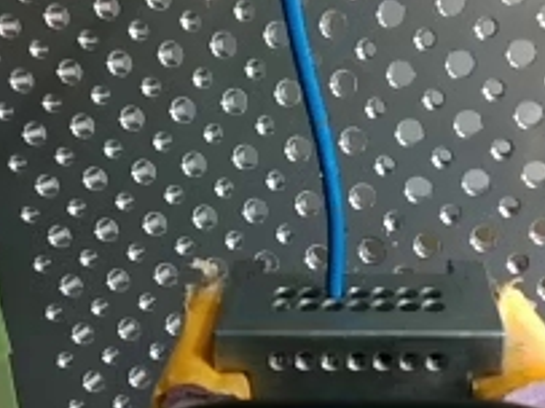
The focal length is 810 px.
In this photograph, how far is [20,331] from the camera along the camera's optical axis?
33.5cm

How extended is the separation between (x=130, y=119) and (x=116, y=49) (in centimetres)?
2.5

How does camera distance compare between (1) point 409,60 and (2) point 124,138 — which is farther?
(2) point 124,138

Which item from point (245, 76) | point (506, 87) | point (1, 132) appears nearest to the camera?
point (506, 87)

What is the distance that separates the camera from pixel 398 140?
0.900ft

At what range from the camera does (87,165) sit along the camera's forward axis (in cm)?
31.1

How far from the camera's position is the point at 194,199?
301 mm

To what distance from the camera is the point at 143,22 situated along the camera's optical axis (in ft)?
0.958

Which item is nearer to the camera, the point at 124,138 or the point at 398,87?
the point at 398,87

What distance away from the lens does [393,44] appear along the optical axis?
268 millimetres

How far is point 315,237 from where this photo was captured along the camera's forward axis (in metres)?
0.290

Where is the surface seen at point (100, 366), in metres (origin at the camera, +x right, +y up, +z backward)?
(-0.068, -0.064, -0.328)

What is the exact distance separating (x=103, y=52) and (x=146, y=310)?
98mm

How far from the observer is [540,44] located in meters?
0.254

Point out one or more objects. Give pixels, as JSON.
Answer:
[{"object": "thin blue cable", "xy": [310, 92]}, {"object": "grey connector block", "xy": [358, 307]}]

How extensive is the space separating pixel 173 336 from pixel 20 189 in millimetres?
82

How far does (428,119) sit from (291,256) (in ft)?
0.232

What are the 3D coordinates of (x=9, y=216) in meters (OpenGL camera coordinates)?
(-0.101, -0.005, -0.325)
